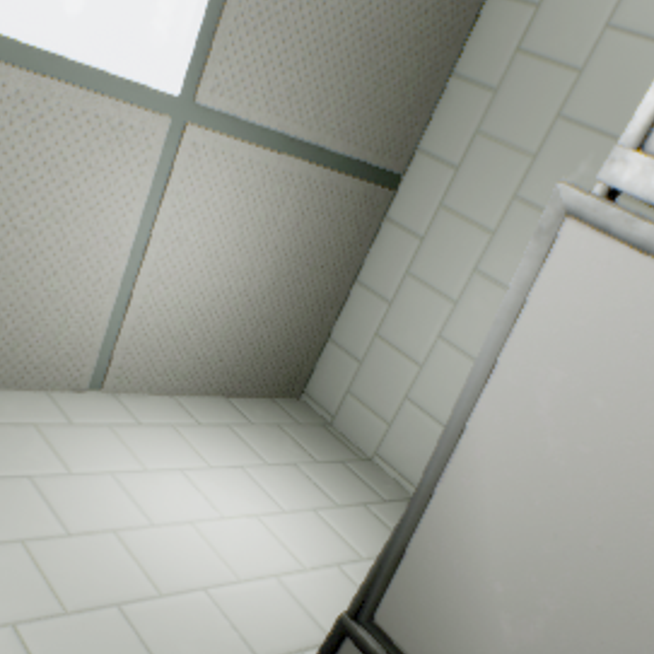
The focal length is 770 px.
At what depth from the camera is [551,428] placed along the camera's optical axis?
114 cm

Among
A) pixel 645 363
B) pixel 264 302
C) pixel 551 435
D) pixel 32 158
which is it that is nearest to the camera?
pixel 645 363

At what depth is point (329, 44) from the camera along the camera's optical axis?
98.9 inches

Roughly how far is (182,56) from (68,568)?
137 cm

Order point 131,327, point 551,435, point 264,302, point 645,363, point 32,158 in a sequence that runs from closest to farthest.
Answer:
point 645,363 → point 551,435 → point 32,158 → point 131,327 → point 264,302

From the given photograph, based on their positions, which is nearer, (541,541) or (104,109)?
(541,541)

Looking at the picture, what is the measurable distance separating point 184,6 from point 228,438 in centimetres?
126

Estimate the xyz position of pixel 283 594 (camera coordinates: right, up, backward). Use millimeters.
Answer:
(-113, -695, -1904)

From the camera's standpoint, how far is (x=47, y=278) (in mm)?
2207

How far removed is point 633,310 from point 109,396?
1.85m

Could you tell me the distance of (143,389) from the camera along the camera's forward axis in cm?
264

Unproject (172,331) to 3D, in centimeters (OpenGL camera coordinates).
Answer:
(-53, -3, -260)

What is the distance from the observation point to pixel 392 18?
263 centimetres

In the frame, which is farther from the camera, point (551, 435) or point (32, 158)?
point (32, 158)

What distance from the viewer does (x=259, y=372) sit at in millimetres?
2985

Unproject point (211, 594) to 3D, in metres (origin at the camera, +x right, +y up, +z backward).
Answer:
(-0.28, -0.65, -1.78)

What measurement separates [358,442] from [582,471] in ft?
6.40

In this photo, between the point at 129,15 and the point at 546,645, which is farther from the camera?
the point at 129,15

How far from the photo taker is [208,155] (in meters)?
2.40

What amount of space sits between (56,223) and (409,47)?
4.17 feet

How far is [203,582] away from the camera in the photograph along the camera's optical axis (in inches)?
71.2

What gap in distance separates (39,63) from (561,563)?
5.42 ft

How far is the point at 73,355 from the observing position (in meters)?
2.38
